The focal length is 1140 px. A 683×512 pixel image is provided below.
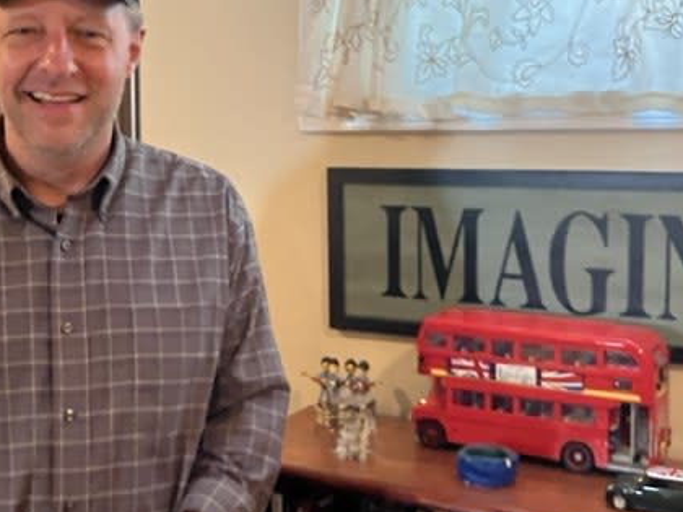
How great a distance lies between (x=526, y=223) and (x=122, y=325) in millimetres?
761

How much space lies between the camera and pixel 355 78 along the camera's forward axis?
1931 millimetres

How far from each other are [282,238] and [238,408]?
67 centimetres

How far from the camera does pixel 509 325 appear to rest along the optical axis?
5.75 feet

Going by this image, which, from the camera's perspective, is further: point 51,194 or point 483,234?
point 483,234

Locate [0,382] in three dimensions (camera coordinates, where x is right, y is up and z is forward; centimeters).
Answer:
(-41, -15, 135)

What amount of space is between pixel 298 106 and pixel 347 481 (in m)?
0.72

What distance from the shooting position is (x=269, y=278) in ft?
7.07

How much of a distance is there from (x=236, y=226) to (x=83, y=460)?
369 millimetres

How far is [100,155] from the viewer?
4.73 ft

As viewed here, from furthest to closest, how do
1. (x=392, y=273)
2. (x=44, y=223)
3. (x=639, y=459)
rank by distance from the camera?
1. (x=392, y=273)
2. (x=639, y=459)
3. (x=44, y=223)

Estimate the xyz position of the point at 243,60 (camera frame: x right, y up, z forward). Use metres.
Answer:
(-0.19, 0.37, 2.13)

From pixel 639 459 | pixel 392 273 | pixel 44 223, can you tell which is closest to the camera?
pixel 44 223

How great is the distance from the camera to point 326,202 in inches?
81.5

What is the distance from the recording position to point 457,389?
69.8 inches

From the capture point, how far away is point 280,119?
210cm

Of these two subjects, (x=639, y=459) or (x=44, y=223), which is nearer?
(x=44, y=223)

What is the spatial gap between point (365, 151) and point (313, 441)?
0.52 meters

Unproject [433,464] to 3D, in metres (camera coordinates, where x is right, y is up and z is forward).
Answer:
(0.14, -0.31, 1.74)

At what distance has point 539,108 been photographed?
183 centimetres

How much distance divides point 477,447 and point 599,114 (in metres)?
0.55

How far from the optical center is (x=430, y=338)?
5.88ft

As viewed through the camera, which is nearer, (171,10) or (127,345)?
(127,345)
